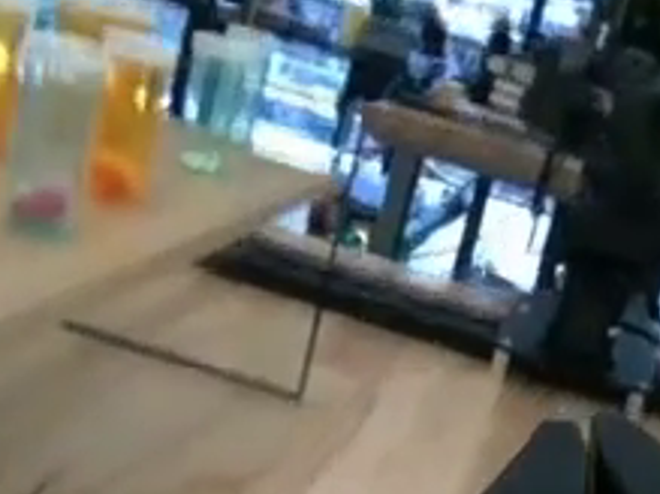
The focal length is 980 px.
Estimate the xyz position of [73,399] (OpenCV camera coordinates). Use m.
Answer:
(-0.135, 0.083, 0.553)

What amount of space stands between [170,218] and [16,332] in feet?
0.427

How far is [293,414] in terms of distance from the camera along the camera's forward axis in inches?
23.33

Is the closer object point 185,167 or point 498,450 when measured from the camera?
point 185,167

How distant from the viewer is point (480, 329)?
2.526 feet

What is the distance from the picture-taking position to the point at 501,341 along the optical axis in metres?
0.738

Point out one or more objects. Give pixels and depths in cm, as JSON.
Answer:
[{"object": "table", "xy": [197, 218], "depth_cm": 39.8}]

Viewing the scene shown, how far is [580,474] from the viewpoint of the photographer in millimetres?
86

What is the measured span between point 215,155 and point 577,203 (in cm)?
32.7

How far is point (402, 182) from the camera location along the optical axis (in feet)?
6.991

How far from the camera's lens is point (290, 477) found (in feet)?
1.701

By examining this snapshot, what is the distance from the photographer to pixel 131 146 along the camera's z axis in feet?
1.298

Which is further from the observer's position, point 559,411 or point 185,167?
point 559,411

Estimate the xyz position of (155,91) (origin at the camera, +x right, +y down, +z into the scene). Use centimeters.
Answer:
(-6.5, -5.9, 39.2)

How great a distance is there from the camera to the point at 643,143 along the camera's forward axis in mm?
548

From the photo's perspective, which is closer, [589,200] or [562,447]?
[562,447]

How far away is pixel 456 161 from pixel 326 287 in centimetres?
132.6

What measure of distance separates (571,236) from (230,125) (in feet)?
1.074
